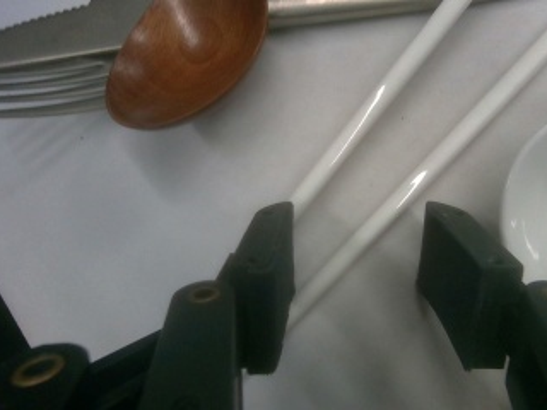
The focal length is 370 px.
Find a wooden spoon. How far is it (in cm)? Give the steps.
Location: (192, 45)
Opposite edges: (113, 64), (250, 64)
Apparent size = 250 - 113 = 137 px
True size ≈ 3.6 cm
Distance from the camera = focal length · true size / apparent size = 370 · 3.6 / 137 = 9.7 cm
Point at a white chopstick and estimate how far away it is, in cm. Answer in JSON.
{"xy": [436, 164], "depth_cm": 11.6}
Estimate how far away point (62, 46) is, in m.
0.13
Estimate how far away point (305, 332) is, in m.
0.11
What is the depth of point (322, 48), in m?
0.13
